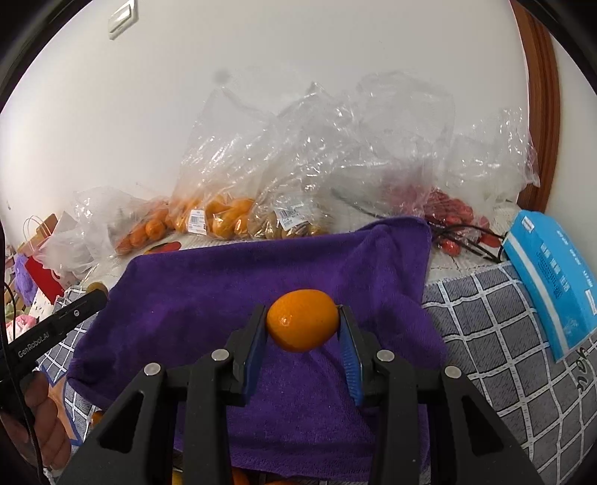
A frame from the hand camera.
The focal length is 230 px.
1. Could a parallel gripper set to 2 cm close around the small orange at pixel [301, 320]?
No.
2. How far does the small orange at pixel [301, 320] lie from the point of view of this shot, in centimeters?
10.0 cm.
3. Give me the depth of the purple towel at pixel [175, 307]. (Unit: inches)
9.1 in.
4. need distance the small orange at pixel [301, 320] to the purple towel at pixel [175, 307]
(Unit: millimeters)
198 mm.
